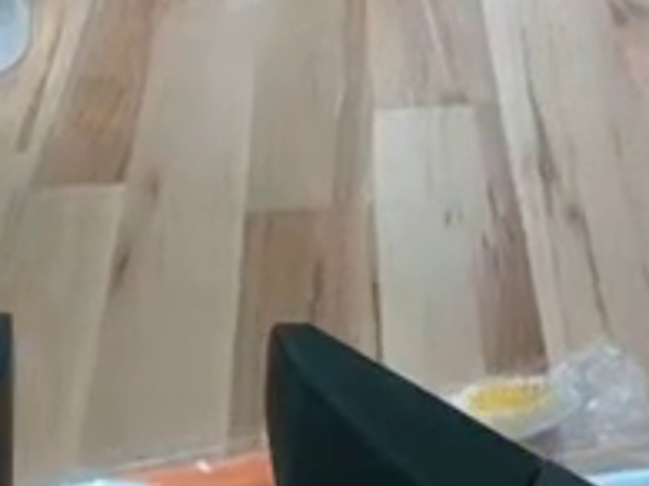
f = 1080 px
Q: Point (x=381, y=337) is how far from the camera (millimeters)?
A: 338 millimeters
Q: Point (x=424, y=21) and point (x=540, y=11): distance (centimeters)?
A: 4.3 centimeters
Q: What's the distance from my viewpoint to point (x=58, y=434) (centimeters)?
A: 31.8 centimeters
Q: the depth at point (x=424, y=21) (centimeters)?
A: 45.2 centimeters
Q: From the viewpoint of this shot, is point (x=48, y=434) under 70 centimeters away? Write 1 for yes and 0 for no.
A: 1
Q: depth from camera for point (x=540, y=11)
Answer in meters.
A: 0.447 meters
